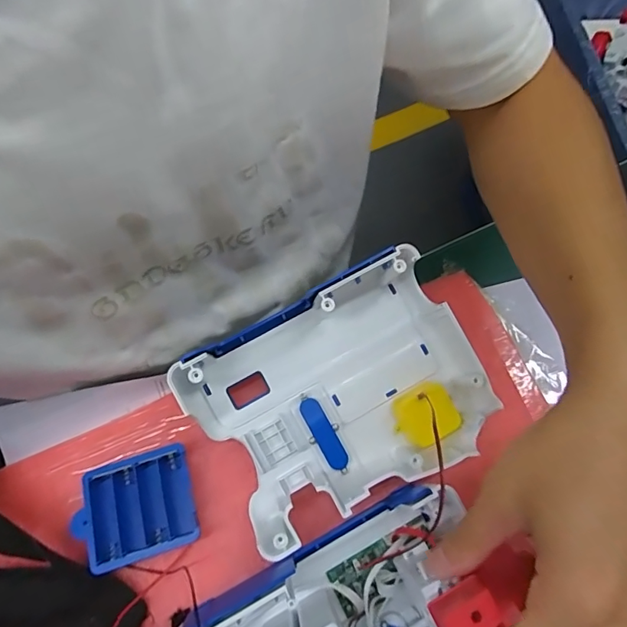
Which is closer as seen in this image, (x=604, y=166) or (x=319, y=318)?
(x=604, y=166)

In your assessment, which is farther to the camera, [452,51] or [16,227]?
[452,51]

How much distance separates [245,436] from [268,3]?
0.24 m

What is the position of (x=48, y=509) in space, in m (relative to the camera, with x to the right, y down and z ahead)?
(-0.178, 0.132, 0.310)

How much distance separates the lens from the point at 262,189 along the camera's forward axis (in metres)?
0.29

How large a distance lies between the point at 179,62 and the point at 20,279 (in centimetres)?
12.9

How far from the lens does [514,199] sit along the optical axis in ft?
0.84

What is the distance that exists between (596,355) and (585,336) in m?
0.01

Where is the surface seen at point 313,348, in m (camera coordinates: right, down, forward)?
(0.000, 0.026, 0.332)

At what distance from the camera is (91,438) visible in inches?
12.93

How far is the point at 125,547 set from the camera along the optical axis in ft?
0.95

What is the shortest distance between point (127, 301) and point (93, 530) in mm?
148

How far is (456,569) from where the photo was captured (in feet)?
0.69

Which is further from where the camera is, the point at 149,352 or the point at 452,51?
the point at 149,352

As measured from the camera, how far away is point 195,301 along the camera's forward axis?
0.34 metres

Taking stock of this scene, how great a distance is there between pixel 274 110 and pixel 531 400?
0.27 m

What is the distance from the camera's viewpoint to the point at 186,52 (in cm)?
18.4

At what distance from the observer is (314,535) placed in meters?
0.31

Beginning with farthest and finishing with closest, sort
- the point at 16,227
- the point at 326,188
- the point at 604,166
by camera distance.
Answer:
the point at 326,188
the point at 604,166
the point at 16,227

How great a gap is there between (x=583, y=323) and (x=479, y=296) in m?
0.17

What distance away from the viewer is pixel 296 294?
382mm

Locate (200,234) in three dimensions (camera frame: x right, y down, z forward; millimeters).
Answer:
(-69, -48, 285)

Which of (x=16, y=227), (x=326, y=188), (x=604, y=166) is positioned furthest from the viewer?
(x=326, y=188)
